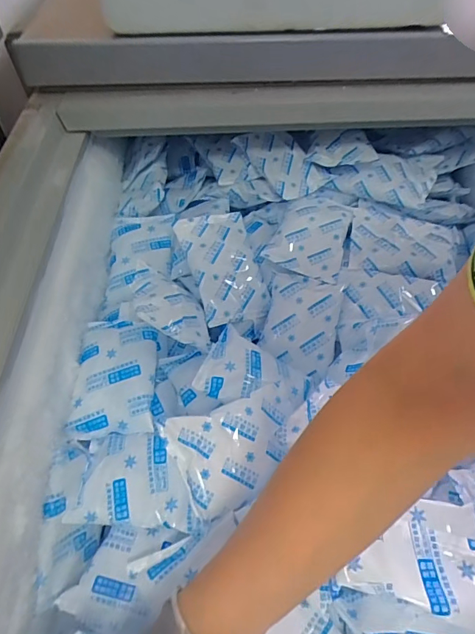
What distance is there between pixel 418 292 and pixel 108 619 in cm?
48.4

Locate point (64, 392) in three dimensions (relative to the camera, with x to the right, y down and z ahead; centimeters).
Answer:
(-18.0, 7.8, 44.3)

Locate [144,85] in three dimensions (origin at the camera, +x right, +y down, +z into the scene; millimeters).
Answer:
(-126, -313, 575)

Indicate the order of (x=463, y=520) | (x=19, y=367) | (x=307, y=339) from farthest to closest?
1. (x=307, y=339)
2. (x=19, y=367)
3. (x=463, y=520)

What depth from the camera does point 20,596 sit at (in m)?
0.34

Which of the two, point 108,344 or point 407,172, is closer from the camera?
point 108,344

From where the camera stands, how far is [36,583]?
1.192ft

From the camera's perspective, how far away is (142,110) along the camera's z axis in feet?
1.83

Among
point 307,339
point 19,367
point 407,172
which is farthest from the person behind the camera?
point 407,172

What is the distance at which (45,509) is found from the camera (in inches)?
14.83

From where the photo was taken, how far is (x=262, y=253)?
1.923 feet

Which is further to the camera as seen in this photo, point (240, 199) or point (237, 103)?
point (240, 199)

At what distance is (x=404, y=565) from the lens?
0.31m

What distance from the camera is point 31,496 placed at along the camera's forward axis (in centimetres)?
36.2

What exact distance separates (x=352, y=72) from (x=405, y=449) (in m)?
0.53

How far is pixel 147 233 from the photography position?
624mm

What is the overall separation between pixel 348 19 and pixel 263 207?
0.26 metres

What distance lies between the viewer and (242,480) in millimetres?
391

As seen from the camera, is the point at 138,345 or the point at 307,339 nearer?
the point at 138,345

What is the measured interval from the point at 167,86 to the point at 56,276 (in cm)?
30.7

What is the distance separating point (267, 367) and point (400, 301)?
200 millimetres

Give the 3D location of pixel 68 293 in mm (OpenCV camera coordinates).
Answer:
(-191, -26, 479)

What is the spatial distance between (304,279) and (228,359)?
0.578ft
